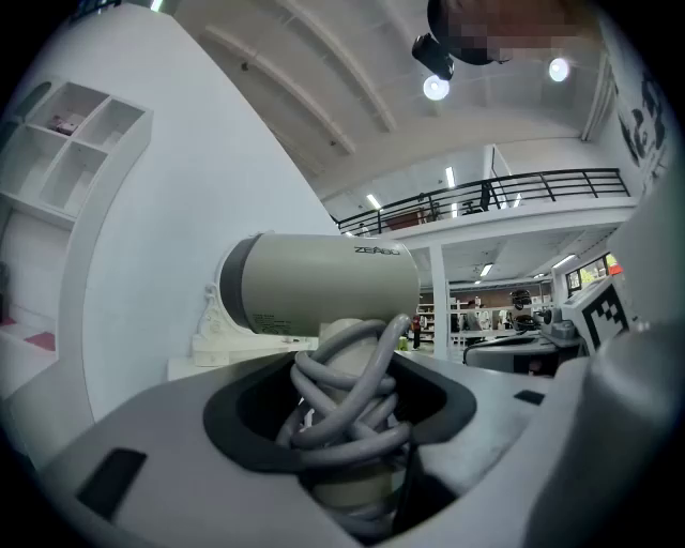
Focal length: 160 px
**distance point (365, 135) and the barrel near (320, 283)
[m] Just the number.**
5.618

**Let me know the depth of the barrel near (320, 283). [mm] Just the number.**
95

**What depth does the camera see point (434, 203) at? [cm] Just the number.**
307.9

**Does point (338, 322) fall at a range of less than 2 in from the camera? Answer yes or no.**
no

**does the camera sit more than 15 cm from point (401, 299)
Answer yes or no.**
no

